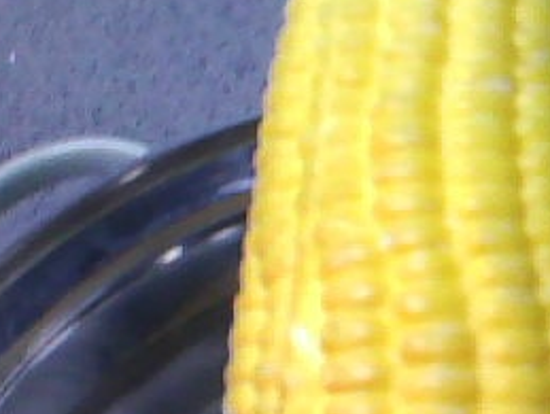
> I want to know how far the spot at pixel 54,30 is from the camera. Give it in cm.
50.8
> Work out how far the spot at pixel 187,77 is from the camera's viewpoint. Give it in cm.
46.9
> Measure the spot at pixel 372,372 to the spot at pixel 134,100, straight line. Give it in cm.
38.8
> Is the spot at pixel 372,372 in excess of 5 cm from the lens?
Yes.
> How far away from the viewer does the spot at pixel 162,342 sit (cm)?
25.2
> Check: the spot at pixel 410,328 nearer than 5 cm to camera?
No.
